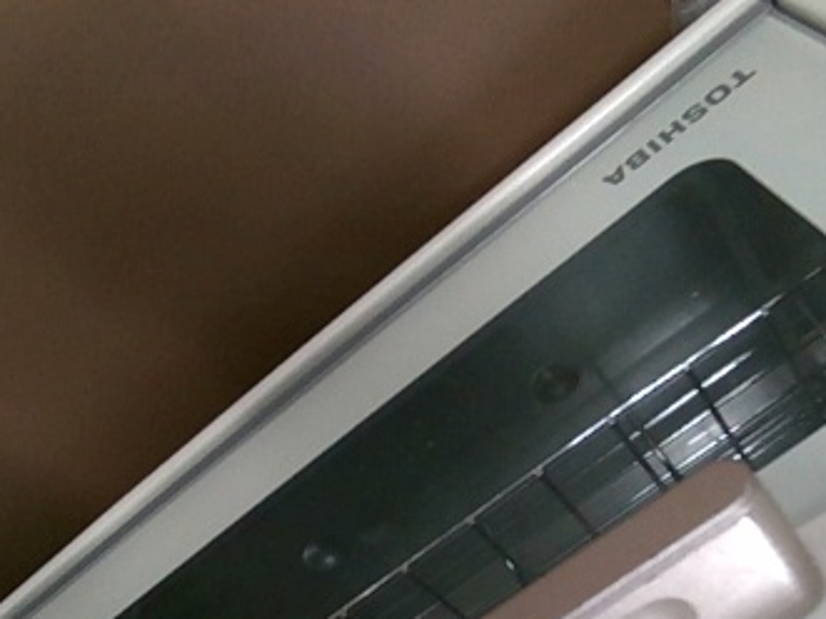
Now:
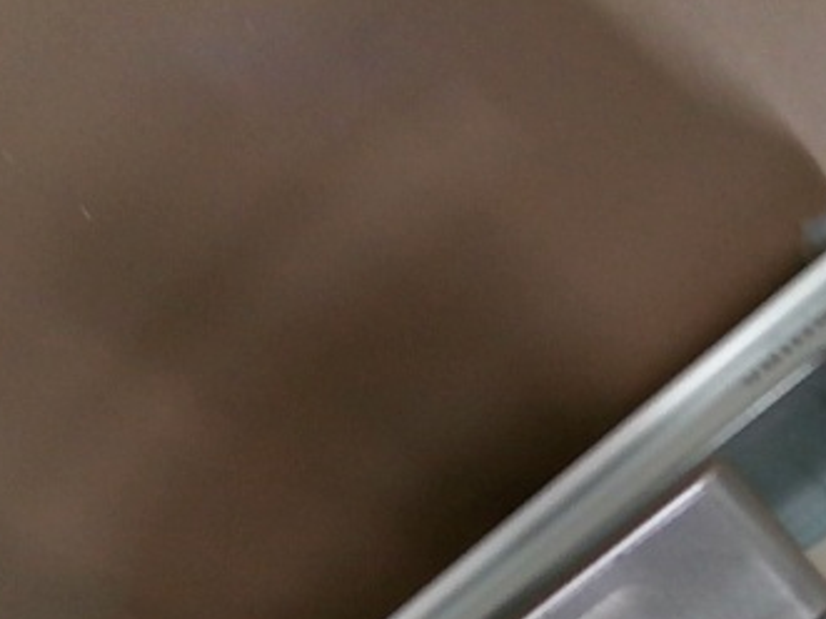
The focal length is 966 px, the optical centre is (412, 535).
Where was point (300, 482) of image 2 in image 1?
[112, 259]
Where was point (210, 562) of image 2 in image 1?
[11, 348]
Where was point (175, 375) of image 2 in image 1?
out of view
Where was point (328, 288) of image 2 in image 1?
[136, 17]
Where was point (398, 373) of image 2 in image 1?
[221, 133]
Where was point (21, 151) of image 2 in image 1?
out of view
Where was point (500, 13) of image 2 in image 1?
out of view
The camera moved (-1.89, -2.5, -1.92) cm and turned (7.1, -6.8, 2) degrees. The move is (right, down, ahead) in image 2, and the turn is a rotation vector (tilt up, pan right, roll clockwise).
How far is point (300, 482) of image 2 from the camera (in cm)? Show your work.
Same point in image 1: (112, 259)
Lens distortion: small
Corrected for the turn = (112, 259) rotated by (-7.1, 6.8, -2) degrees = (233, 399)
Shift in y = 399 - 482 = -83 px
Pixels from centre = 399 - 535 = -136 px
Depth = (focal length * move down - pixels from centre * move ahead) / shift = (966 * (-2.5) - (-136) * (-1.92)) / (-83) = (-2415 - 261.12) / (-83) = -2676.12 / (-83) = 32.2 cm
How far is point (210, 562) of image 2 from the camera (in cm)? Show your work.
Same point in image 1: (11, 348)
Lens distortion: small
Corrected for the turn = (11, 348) rotated by (-7.1, 6.8, -2) degrees = (141, 486)
Shift in y = 486 - 562 = -76 px
Pixels from centre = 486 - 535 = -49 px
Depth = (focal length * move down - pixels from centre * move ahead) / shift = (966 * (-2.5) - (-49) * (-1.92)) / (-76) = (-2415 - 94.08) / (-76) = -2509.08 / (-76) = 33.0 cm
